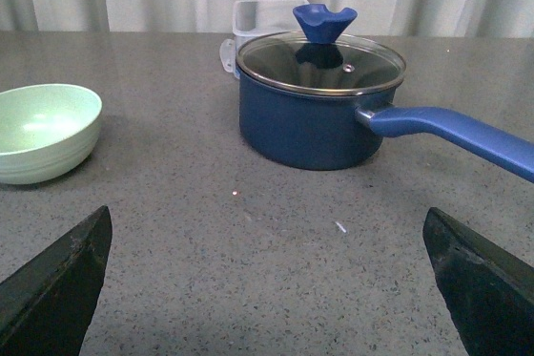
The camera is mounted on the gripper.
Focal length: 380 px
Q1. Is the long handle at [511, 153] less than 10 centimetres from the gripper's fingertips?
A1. no

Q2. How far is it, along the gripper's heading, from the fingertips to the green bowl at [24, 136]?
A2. It's 27.1 centimetres.

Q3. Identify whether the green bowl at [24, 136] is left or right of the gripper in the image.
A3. That's left.

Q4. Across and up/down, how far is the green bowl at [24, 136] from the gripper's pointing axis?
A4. The gripper should go 22.9 centimetres left and 13.7 centimetres down.

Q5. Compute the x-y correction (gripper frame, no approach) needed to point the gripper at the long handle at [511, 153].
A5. Move 16.9 centimetres right and 6.0 centimetres down.

